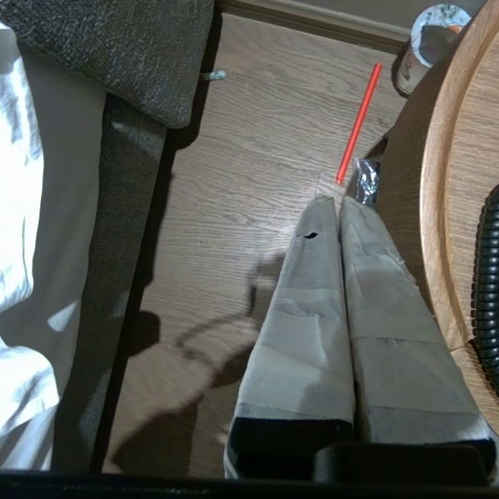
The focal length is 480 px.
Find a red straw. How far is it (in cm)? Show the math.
Position in the image: (358, 122)
Opposite edges: (338, 183), (379, 63)
Span in the image = sqrt((379 - 338)^2 + (183 - 63)^2) = 127 px
Real span: about 24.1 cm
Depth = focal length * real span / span in the image = 480 * 24.1 / 127 = 91.1 cm
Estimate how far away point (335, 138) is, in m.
0.905
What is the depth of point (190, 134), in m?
0.898
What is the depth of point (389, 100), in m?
0.905
